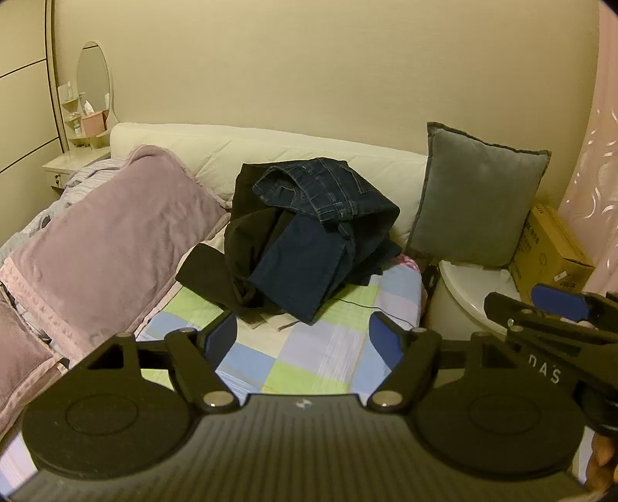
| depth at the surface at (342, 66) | 820 millimetres. |
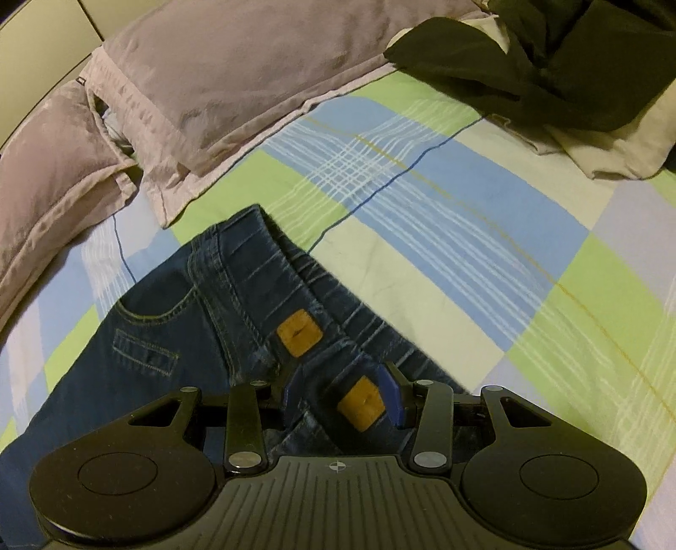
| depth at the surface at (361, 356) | 195 millimetres. |
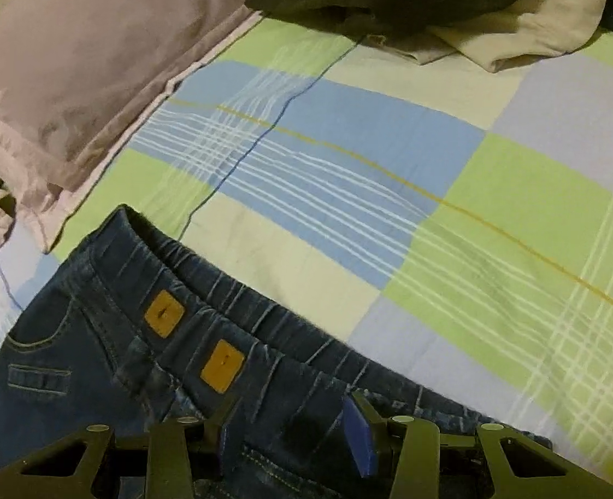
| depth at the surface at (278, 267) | 261 millimetres. |
